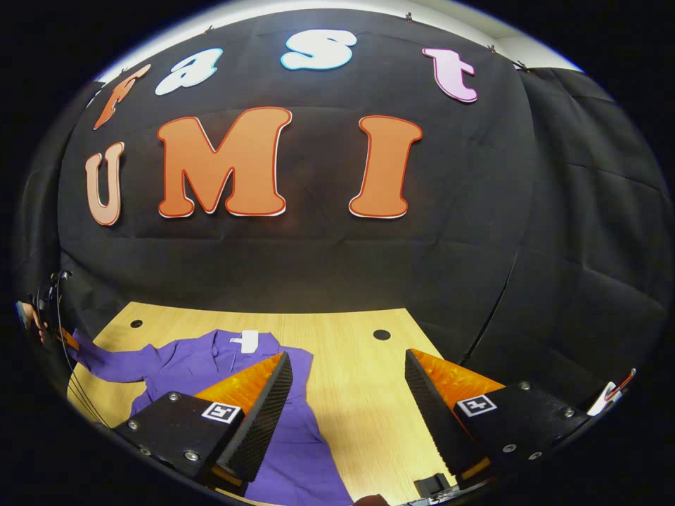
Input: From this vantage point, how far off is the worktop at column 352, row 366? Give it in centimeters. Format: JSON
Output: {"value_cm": 50}
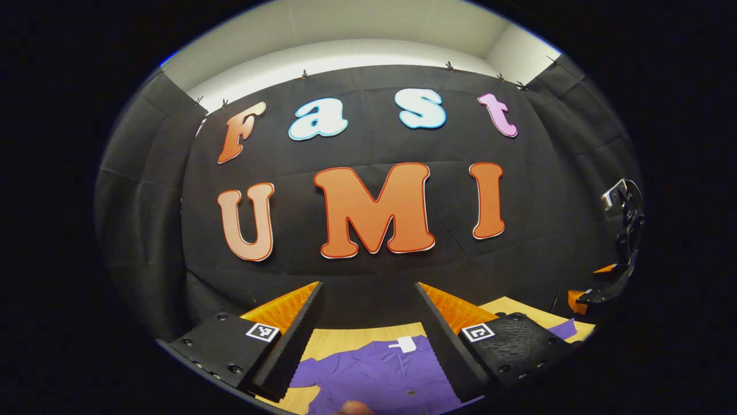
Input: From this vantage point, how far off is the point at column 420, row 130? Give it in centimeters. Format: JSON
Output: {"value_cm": 62}
